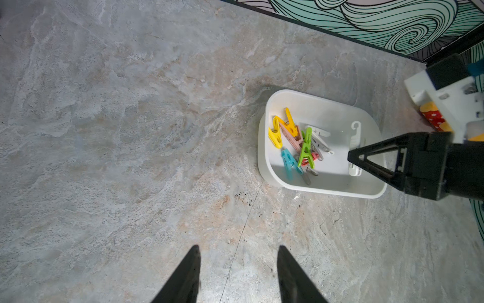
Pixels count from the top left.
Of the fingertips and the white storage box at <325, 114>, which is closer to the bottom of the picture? The fingertips.
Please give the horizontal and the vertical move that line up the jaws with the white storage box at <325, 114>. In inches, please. 7.0in right / 0.0in up.
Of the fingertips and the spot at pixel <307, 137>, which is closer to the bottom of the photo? The fingertips.
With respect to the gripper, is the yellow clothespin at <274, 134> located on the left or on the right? Right.
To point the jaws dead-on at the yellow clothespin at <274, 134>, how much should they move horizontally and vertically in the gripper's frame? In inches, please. 2.8in right / 1.2in down.
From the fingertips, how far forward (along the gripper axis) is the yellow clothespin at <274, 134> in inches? ~10.0in.
